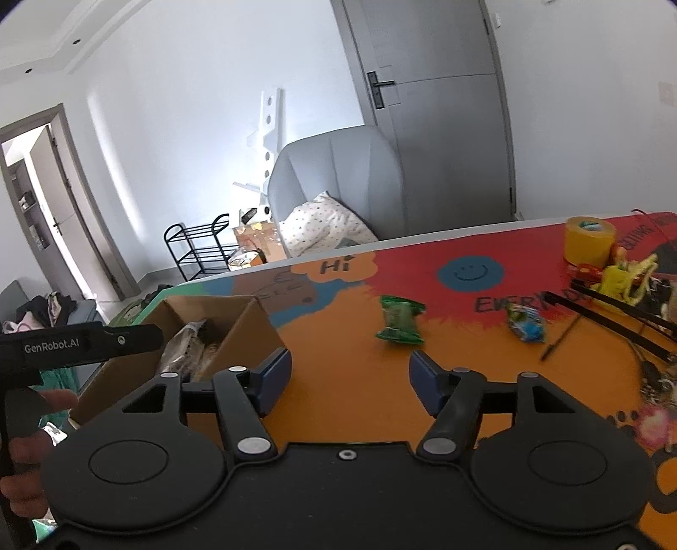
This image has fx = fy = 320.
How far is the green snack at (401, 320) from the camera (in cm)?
35.6
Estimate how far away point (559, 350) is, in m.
0.265
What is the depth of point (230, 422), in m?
0.064
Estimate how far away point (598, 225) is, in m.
0.339
